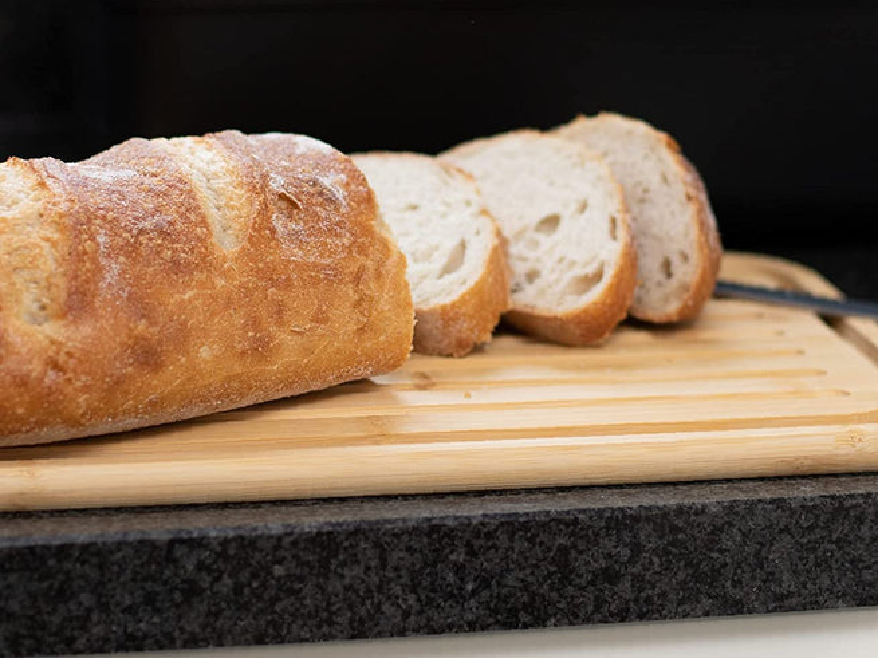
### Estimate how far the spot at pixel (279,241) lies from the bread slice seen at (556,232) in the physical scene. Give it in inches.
5.5 inches.

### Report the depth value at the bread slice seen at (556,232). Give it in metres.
1.058 metres.

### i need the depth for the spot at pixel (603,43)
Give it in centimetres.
112.9 centimetres.

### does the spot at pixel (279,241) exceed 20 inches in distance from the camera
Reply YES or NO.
YES.

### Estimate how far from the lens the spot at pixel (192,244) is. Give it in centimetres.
94.2 centimetres.

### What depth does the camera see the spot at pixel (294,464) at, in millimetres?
927 millimetres.

